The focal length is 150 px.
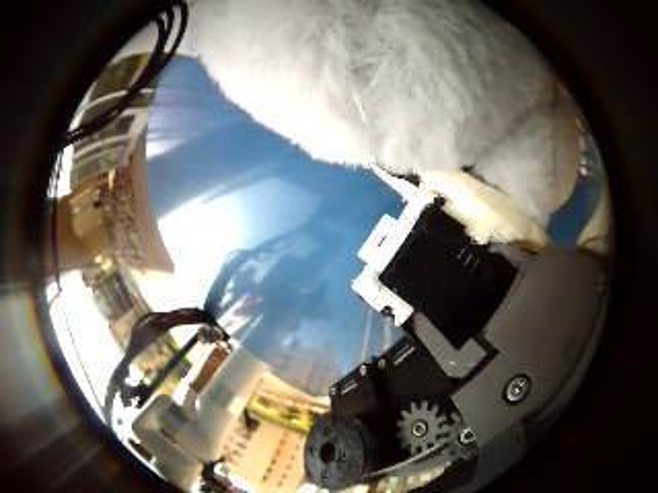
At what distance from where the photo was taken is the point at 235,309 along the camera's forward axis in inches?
6.73

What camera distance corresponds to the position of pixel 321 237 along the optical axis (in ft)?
0.318

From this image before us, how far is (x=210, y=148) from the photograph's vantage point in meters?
0.091

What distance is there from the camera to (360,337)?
0.416ft

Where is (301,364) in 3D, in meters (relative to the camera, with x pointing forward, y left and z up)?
(0.187, 0.038, -0.176)

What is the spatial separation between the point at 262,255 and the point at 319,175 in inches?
2.97

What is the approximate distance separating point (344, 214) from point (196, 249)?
0.174m

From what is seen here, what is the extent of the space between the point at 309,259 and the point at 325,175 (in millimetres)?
56

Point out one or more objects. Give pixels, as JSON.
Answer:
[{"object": "white fluffy plush toy", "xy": [410, 83]}]

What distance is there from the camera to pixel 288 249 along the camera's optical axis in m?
0.107

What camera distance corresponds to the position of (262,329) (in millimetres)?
172

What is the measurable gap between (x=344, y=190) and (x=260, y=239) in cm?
7.1

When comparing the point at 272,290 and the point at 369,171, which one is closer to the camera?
the point at 369,171

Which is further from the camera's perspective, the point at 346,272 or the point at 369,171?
the point at 346,272

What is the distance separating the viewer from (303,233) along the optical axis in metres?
0.099

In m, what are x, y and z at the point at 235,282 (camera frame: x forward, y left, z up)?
(0.144, 0.095, -0.041)

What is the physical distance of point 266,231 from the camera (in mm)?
107

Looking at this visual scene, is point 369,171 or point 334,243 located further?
point 334,243
